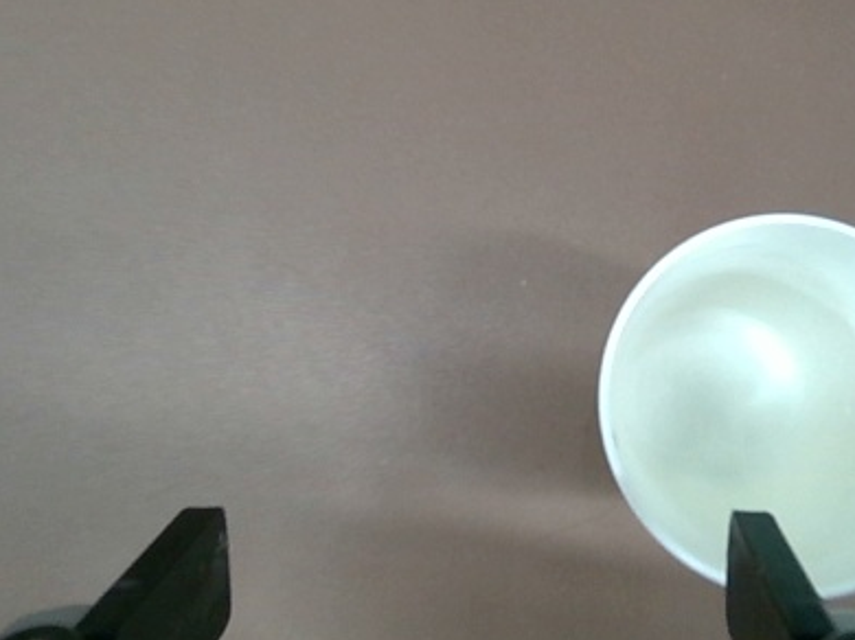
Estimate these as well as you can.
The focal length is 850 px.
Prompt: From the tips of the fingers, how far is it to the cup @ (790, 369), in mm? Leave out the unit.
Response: 122

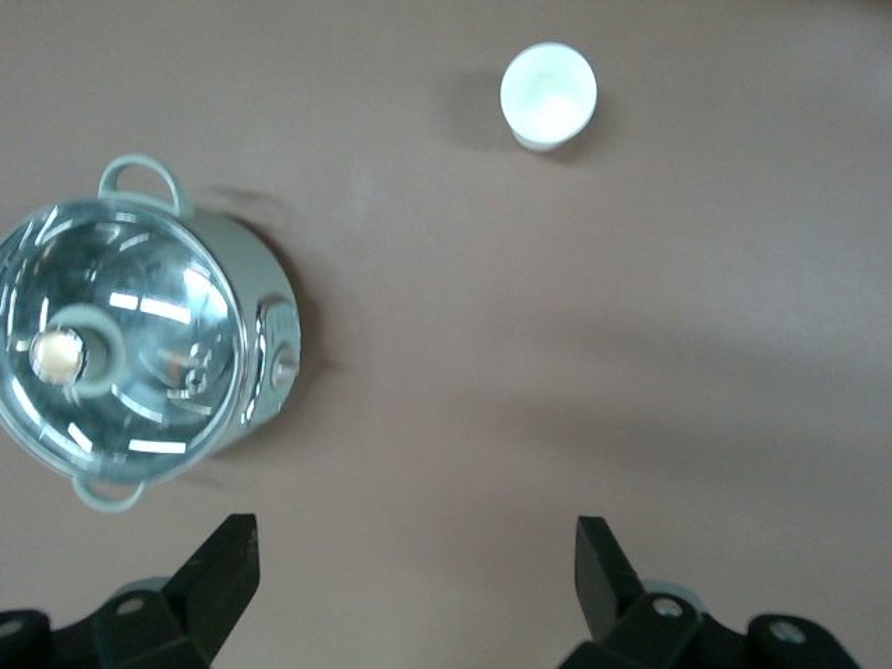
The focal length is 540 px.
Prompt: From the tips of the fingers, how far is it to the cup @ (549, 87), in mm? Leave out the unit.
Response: 422

